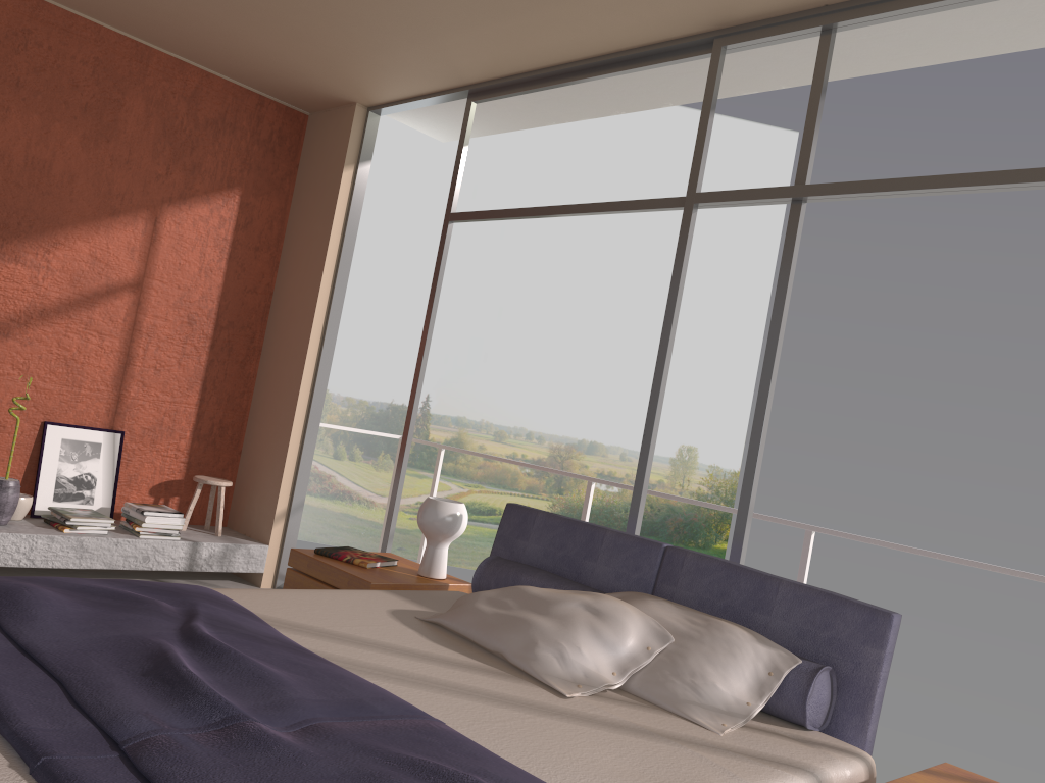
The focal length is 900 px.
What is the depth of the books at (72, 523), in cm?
511.1
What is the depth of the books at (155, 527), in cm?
535.0
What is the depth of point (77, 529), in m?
5.082
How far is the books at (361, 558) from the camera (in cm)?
404.8
